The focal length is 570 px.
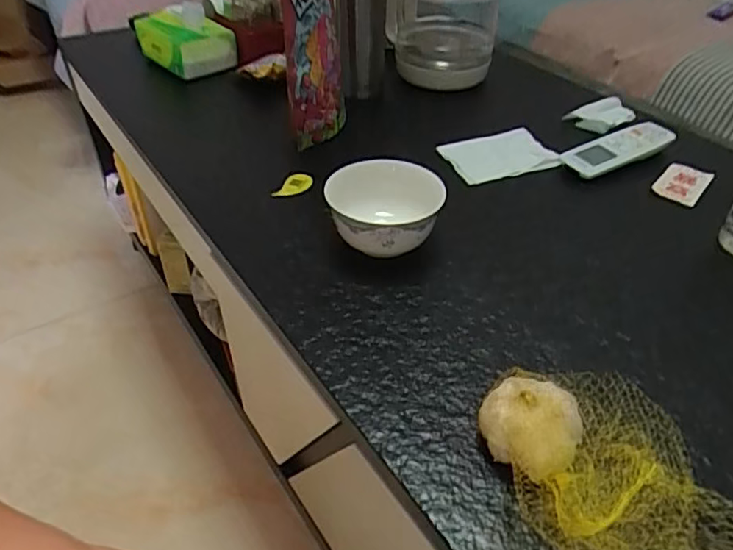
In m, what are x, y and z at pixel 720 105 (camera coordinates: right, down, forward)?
(0.755, -0.361, 1.186)

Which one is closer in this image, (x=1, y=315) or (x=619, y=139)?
(x=619, y=139)

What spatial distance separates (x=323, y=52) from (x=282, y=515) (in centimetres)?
62.3

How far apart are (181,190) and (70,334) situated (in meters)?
0.608

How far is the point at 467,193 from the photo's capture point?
0.644 m

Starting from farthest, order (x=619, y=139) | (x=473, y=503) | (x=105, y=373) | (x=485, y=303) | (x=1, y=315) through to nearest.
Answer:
(x=1, y=315)
(x=105, y=373)
(x=619, y=139)
(x=485, y=303)
(x=473, y=503)

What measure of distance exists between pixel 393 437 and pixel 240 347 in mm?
360

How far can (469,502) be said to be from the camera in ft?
1.189

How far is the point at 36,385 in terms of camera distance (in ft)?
3.299

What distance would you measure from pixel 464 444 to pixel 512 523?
6.1 centimetres

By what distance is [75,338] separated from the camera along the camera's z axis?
1.088m

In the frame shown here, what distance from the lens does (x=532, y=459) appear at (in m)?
0.356

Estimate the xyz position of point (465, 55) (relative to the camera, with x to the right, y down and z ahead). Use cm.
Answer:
(15.4, -34.1, 88.3)

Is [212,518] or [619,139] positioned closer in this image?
[619,139]

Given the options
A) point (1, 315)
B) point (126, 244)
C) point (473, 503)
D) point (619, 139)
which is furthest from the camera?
point (126, 244)

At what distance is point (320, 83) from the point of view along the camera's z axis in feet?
2.305

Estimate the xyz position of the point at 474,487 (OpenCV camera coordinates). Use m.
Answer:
(0.071, 0.139, 0.371)

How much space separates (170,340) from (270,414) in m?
0.408

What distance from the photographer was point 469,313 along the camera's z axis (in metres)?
0.491

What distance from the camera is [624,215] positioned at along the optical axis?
61.7cm

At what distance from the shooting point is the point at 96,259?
1.242 metres

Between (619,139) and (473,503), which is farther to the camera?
(619,139)

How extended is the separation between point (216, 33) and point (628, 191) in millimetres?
618
